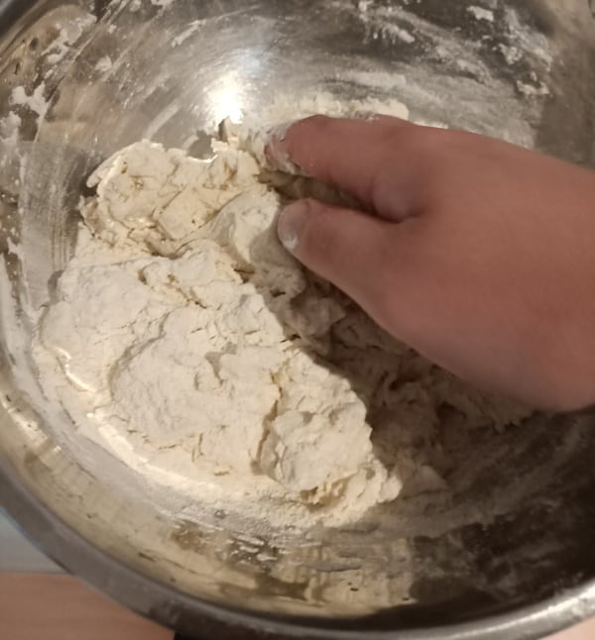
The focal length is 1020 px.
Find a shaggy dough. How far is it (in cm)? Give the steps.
Location: (237, 345)
Edge pixels: (82, 214), (443, 487)
Size in pixels = √((443 - 82)² + (487 - 214)²) = 453 px
Actual size ≈ 20.0 cm
Distance = focal length × actual size / size in pixels = 1020 × 20.0 / 453 = 45.0 cm
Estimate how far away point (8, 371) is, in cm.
43.2
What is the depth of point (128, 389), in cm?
44.2
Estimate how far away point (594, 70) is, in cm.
49.4
